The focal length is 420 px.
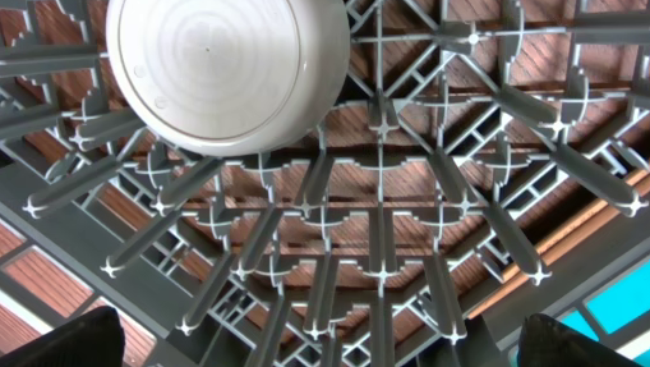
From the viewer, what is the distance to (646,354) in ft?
1.032

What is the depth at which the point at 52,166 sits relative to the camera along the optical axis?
29.0cm

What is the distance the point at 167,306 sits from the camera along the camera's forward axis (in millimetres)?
298

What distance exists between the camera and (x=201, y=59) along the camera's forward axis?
0.589 ft

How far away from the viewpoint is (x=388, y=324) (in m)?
0.284

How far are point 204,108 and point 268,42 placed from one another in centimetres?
4.2

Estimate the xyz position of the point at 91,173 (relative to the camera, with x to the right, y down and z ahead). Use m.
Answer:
(-0.149, -0.006, 0.262)

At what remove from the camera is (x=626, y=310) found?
0.304 m

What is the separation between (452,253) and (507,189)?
57 millimetres

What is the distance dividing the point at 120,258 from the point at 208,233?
8.1 cm

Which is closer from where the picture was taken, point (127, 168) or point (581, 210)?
point (581, 210)

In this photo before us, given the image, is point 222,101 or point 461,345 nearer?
point 222,101

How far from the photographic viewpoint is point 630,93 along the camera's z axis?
0.236 m

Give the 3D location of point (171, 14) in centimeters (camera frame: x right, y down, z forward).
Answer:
(-6.5, -7.1, 17.5)

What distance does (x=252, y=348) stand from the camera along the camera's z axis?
0.330 meters

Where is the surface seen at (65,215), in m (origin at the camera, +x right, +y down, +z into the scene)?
(-0.183, 0.023, 0.291)

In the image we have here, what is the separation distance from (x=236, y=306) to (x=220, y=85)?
0.635ft

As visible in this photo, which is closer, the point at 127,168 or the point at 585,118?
the point at 585,118

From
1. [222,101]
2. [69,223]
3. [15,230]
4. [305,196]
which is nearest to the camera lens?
[222,101]

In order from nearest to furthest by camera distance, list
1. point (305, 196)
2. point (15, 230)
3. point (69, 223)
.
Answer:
point (305, 196) → point (15, 230) → point (69, 223)

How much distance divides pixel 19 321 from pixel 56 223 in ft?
0.517

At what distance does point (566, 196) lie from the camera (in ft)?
0.888

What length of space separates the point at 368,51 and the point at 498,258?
16.2 centimetres
